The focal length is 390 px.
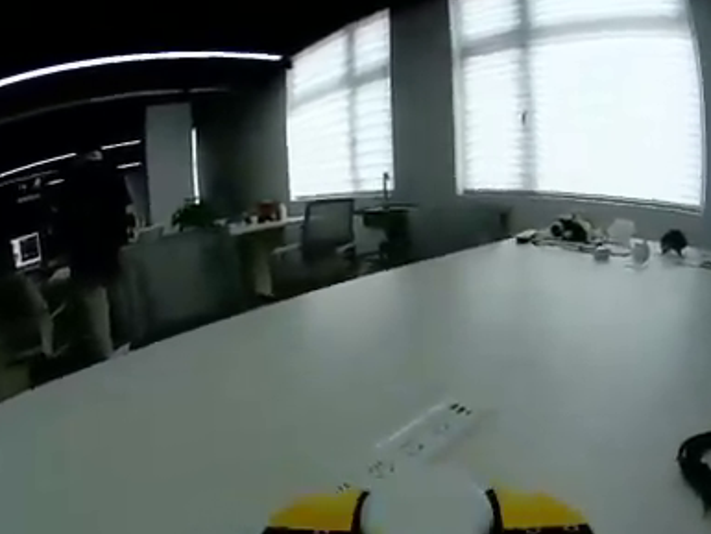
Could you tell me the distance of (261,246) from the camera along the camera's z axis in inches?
138.53

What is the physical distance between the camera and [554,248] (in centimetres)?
129.7

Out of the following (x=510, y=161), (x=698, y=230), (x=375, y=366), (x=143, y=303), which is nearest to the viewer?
(x=375, y=366)

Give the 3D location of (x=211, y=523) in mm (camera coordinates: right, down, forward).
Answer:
(-136, 211, 266)

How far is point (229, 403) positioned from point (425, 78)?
2.97 metres

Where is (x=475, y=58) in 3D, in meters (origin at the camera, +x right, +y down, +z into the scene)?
(0.801, -1.576, 2.494)

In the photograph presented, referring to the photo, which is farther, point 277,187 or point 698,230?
point 277,187

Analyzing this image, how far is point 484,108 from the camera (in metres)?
2.54

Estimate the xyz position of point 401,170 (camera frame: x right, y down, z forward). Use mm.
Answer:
(366, -811, 3195)

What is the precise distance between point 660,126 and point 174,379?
8.115 feet

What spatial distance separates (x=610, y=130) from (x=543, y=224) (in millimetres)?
779

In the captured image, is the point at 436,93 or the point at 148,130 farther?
the point at 148,130

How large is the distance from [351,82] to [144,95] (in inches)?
125.45

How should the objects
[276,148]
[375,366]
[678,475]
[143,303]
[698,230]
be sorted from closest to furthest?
[678,475], [375,366], [143,303], [698,230], [276,148]

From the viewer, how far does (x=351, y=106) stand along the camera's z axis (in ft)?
11.80

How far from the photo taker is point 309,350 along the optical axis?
24.33 inches

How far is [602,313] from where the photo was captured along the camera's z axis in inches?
24.89

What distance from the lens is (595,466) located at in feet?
0.88

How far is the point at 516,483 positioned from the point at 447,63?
298.9cm

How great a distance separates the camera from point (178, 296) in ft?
4.38

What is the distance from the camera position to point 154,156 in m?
5.10

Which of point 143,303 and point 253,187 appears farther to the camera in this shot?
point 253,187

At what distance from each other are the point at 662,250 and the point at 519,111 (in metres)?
1.52
